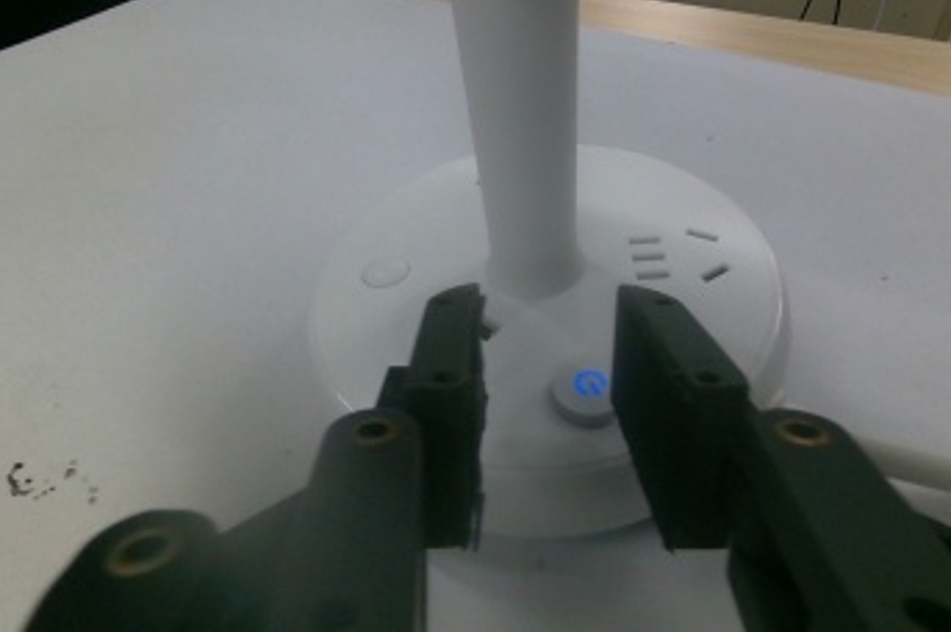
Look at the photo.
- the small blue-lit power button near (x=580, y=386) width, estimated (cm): 1
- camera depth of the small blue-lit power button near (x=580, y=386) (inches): 5
